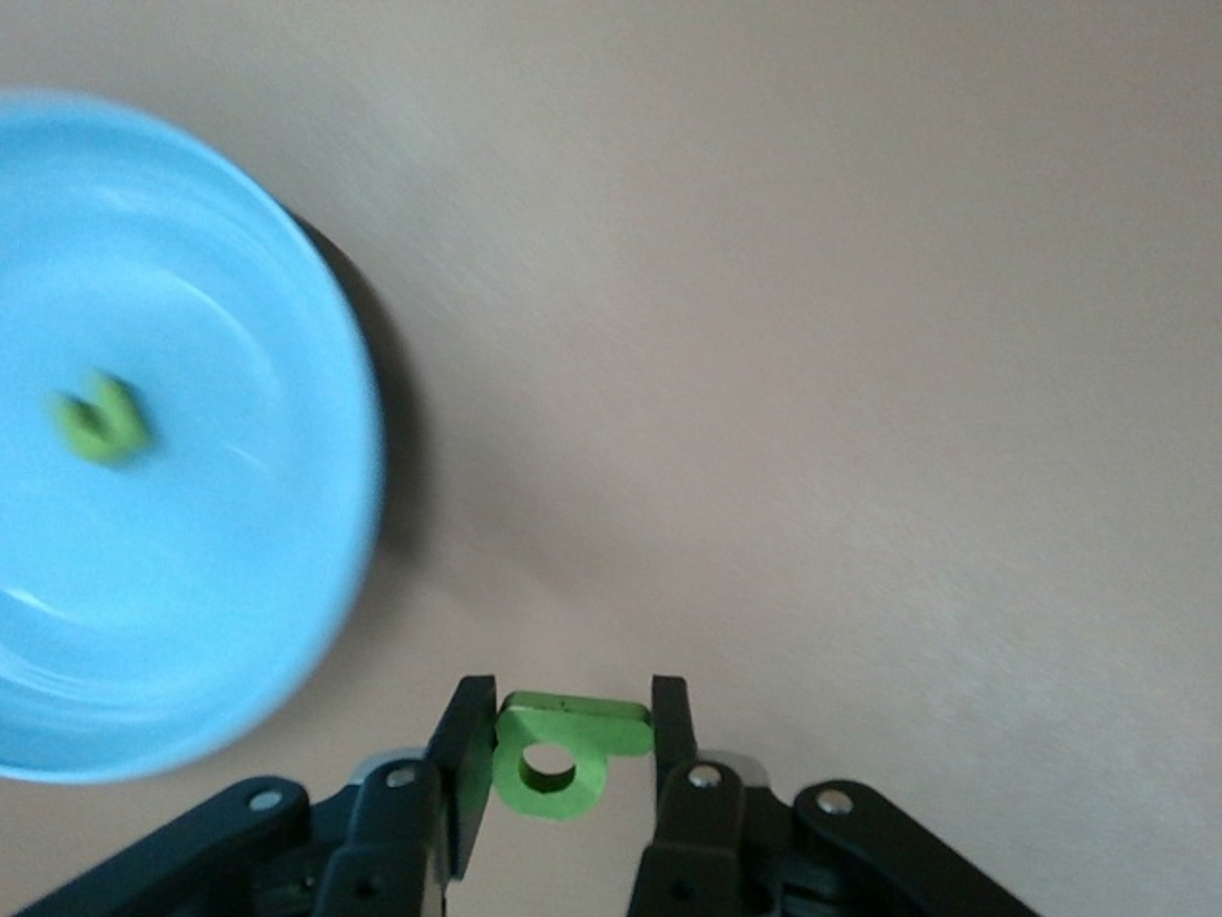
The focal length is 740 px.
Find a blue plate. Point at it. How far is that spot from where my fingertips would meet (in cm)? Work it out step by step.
Where the fingertips would meet: pixel (570, 746), depth ≈ 16.4 cm
Blue plate: pixel (180, 581), depth ≈ 22.9 cm
Forward = object depth - fingertip depth = 22.9 - 16.4 = 6.5 cm
Right of the fingertips ≈ -12.6 cm
Down from the fingertips ≈ -2.6 cm
Straight-line distance = √(forward² + right² + down²) = √(6.5² + (-12.6)² + (-2.6)²) = 14.4 cm
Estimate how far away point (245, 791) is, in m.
0.109
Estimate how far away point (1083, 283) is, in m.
0.220
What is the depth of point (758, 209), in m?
0.224
